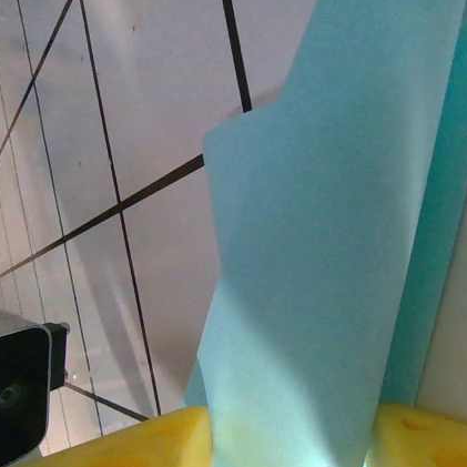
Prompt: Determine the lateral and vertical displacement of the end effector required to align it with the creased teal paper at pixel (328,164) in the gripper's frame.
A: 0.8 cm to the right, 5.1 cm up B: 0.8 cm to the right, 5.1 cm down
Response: A

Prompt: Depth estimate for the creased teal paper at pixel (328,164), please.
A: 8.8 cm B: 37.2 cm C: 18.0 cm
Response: A

